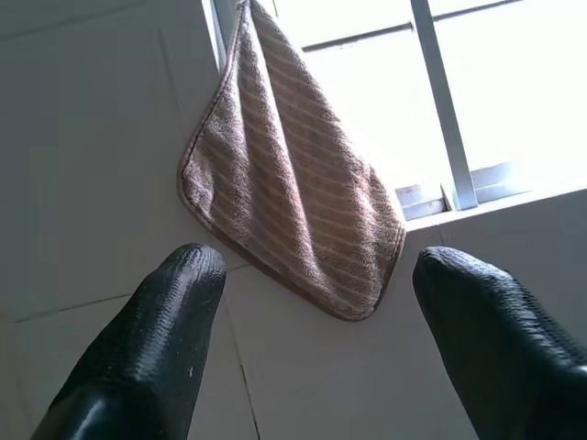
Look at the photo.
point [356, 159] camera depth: 34 centimetres
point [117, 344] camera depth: 6 centimetres
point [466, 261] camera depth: 8 centimetres
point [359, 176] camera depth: 33 centimetres
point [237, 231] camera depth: 30 centimetres
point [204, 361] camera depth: 9 centimetres
